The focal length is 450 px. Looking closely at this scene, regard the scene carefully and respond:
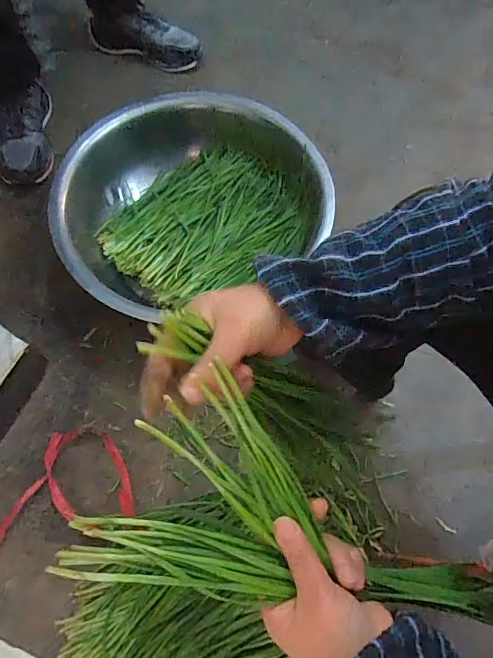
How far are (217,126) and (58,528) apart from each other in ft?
2.65

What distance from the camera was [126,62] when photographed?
1120 millimetres

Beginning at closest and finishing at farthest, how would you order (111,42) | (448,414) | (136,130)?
(448,414)
(136,130)
(111,42)

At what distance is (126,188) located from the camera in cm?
93.0

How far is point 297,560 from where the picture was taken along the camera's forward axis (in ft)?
0.97

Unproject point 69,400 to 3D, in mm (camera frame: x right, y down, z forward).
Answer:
(-313, 126, 799)

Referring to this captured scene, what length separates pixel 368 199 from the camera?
1038 millimetres

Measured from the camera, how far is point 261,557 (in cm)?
30.8

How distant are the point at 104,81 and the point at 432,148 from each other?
0.83 metres

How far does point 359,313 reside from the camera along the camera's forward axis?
1.106 feet

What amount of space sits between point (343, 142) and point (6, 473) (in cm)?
96.4

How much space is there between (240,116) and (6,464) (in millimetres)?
778

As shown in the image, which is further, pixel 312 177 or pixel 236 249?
pixel 312 177

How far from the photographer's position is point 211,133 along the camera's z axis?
934mm

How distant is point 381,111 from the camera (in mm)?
1094

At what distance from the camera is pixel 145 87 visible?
1181 millimetres

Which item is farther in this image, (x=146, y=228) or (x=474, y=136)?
(x=474, y=136)

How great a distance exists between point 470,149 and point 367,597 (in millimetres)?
1116

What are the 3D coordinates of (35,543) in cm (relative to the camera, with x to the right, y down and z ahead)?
(-34.2, 34.8, 73.3)

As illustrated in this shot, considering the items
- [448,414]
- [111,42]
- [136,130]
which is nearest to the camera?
[448,414]

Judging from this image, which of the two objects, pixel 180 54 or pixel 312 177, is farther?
pixel 180 54

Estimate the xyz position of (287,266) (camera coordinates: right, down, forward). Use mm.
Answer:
(29, -44, 316)

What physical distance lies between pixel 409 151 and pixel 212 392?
983 millimetres
